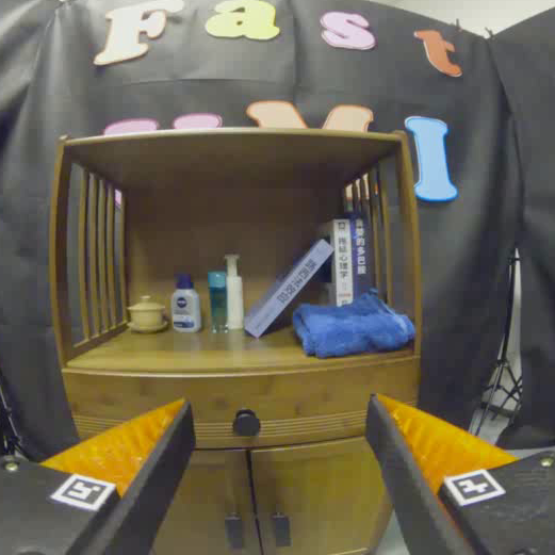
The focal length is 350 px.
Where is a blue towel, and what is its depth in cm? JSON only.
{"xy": [348, 329], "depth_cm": 50.6}
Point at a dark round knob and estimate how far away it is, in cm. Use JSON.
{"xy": [245, 420], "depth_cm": 44.3}
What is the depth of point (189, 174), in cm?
70.3
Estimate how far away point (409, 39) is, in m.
0.919
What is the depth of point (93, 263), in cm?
60.0
